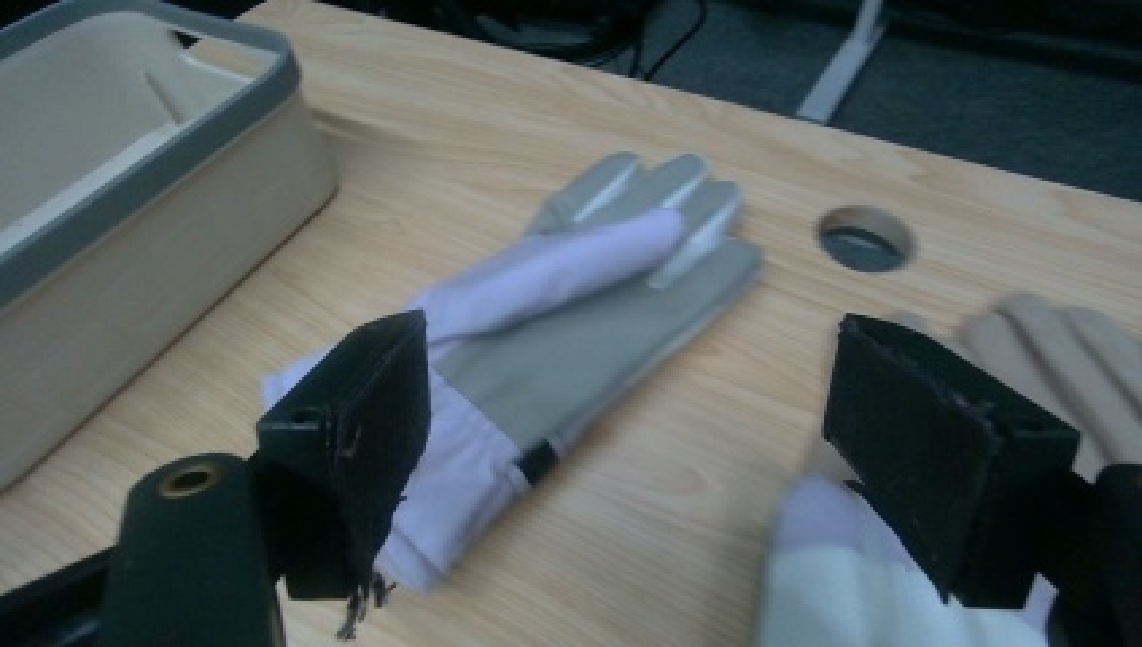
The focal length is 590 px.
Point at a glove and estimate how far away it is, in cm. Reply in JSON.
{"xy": [556, 322], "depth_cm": 25.6}
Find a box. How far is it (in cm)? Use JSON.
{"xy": [168, 173], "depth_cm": 25.7}
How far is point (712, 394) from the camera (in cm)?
26.1
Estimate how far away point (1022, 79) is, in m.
1.355
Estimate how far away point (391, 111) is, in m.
0.407
